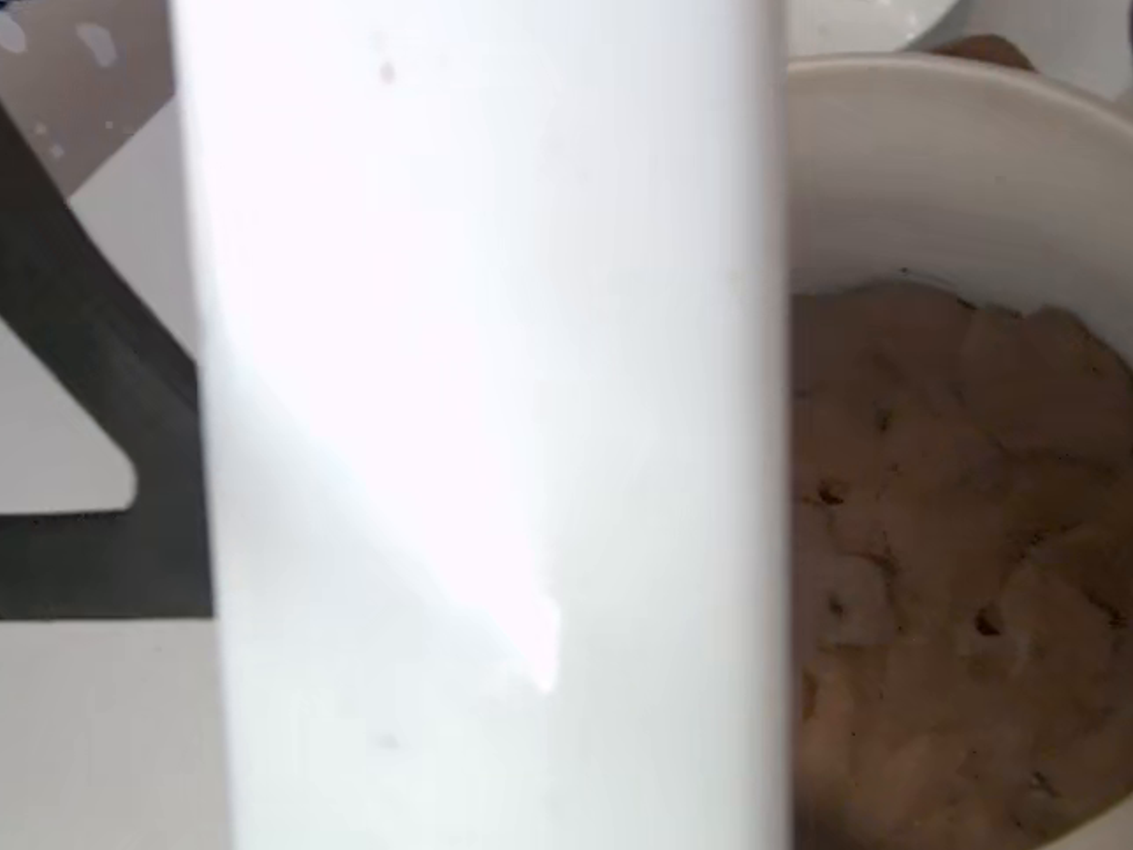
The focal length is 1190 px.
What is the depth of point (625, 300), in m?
0.064
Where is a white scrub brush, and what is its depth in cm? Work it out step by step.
Pixel: (472, 359)
Edges: (211, 603), (786, 582)
Apparent span = √((786 - 211)² + (603 - 582)²) = 575 px
Real span ≈ 3.4 cm
Depth = focal length · real span / apparent span = 1190 · 3.4 / 575 = 7.0 cm
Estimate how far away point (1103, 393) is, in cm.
28.9
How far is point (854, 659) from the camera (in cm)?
28.2
